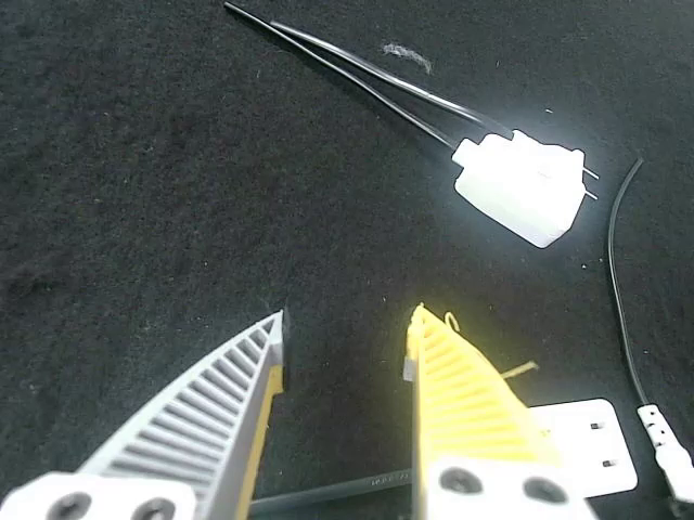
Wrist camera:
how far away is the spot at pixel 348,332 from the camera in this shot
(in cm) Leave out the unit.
18.0
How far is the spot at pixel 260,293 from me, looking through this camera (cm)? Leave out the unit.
17.9
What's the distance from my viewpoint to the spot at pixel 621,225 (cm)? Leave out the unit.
22.9
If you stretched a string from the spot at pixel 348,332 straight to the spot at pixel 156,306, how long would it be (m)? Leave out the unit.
0.068
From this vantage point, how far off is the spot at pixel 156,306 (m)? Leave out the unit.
0.169
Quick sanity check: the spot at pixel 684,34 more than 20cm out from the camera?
yes
